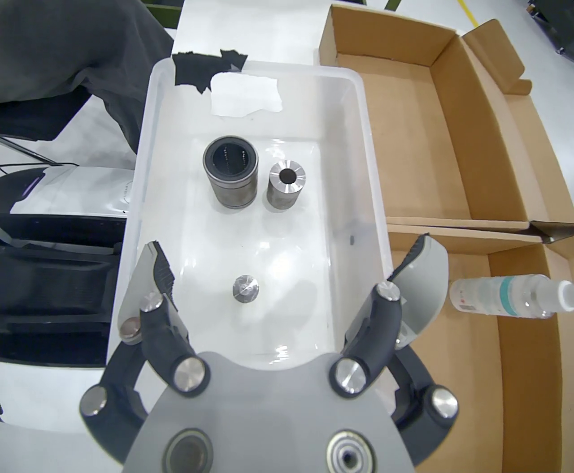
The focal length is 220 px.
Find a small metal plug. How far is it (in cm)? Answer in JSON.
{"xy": [244, 288], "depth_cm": 18.9}
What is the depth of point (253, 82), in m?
0.21
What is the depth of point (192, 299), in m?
0.23
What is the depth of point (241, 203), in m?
0.25
